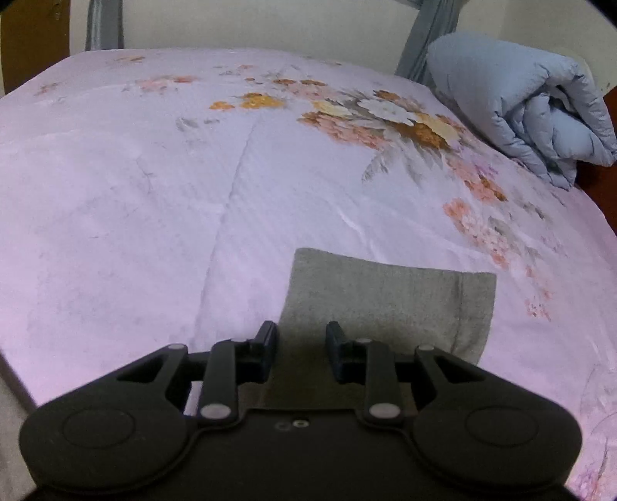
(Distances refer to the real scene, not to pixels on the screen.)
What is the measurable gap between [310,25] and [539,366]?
5.056 ft

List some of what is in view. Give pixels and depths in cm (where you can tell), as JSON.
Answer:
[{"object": "rolled light-blue duvet", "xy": [531, 103]}, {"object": "sheet", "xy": [135, 192], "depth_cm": 20.6}]

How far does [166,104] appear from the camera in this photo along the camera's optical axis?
1.100 feet

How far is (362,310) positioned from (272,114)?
30.6 centimetres

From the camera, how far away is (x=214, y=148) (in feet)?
0.875

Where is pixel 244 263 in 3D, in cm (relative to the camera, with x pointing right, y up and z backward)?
(-3.8, 0.1, -18.1)

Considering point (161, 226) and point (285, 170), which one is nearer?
point (161, 226)

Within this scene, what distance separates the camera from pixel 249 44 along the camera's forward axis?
1.101 m

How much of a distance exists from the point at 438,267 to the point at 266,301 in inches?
5.60

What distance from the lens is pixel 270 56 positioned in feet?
2.204

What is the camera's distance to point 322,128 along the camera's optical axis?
34.3 cm

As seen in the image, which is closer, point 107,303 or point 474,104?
point 107,303

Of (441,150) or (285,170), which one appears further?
(441,150)

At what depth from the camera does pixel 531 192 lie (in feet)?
1.371

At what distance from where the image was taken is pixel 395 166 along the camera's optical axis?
0.314 metres

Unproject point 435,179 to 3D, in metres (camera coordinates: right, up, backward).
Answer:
(0.165, 0.107, -0.321)

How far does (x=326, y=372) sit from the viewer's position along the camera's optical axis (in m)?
0.134

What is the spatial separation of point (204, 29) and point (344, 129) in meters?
1.309
